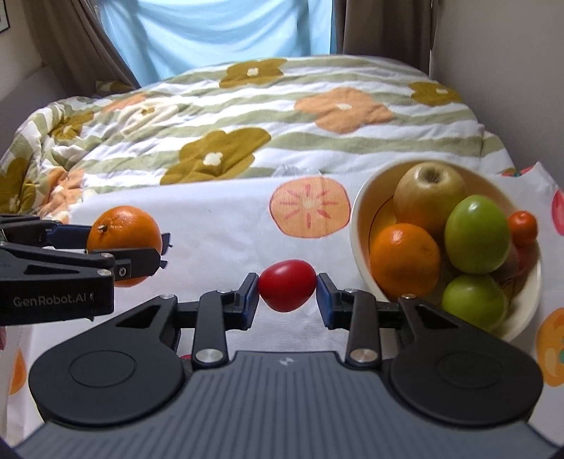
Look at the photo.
At what distance from the camera does the bowl @ (359, 226) appear (m)?
Answer:
Roughly 0.207 metres.
Any idea how far the russet apple @ (428, 191) is from the small red tomato @ (287, 290) (m)?
Answer:
Roughly 0.139 metres.
Give me the direct distance from point (121, 167) to the bowl @ (359, 226). Use m.
Answer:
Roughly 0.765 metres.
I want to know how far point (483, 162) is from the camera. Use m.
Answer:
Roughly 0.533 metres.
